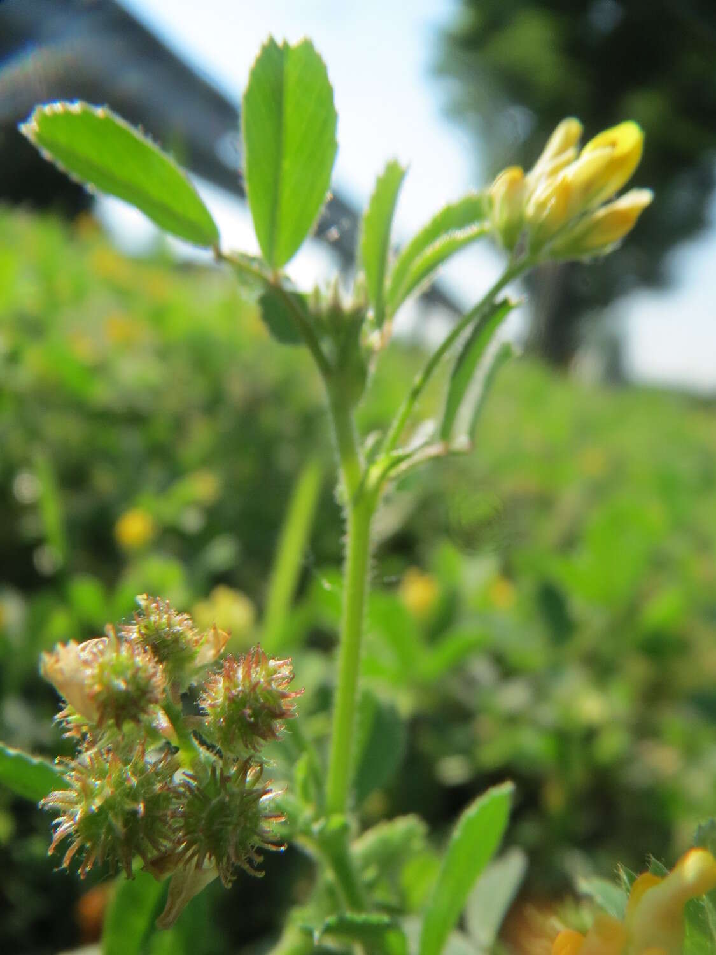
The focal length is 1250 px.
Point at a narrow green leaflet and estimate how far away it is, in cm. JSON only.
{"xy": [287, 144], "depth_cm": 6.6}
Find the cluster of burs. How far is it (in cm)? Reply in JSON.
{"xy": [167, 750], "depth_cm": 5.8}
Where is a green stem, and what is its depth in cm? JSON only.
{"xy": [352, 599], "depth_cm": 6.7}
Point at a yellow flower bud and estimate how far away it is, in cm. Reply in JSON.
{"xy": [603, 226], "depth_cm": 7.0}
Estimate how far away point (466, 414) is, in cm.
7.1
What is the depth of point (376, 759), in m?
0.09
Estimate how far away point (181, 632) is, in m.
0.06
